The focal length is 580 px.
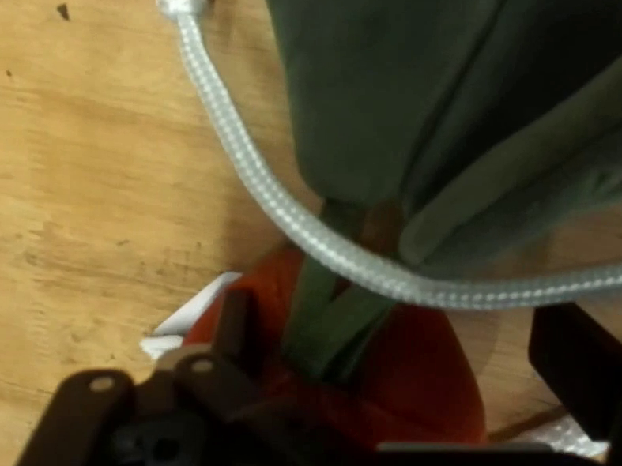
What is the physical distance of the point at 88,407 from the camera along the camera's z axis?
10.1cm

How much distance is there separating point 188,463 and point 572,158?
0.10m

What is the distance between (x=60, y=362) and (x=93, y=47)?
0.388 ft

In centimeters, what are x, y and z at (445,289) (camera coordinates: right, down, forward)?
(3.1, 1.3, 13.4)

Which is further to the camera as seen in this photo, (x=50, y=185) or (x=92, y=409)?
(x=50, y=185)

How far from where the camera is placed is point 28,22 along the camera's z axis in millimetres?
168

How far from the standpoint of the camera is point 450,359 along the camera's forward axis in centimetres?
15.4

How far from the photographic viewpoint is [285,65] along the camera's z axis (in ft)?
0.48

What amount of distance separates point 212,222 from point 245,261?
0.02 metres

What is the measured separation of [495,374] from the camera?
18.7cm

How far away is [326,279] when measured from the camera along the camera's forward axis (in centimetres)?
14.2

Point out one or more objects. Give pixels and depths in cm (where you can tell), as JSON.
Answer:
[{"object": "red ball", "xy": [426, 384], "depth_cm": 14.5}, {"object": "thin white cord", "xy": [363, 269]}]

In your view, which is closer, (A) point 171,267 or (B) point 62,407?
(B) point 62,407

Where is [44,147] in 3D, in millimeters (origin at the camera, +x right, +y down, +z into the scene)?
(-86, -28, 183)

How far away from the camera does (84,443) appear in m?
0.09

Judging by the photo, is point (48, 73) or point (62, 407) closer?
point (62, 407)

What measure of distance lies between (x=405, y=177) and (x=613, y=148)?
45 mm

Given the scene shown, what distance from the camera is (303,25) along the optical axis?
0.461ft
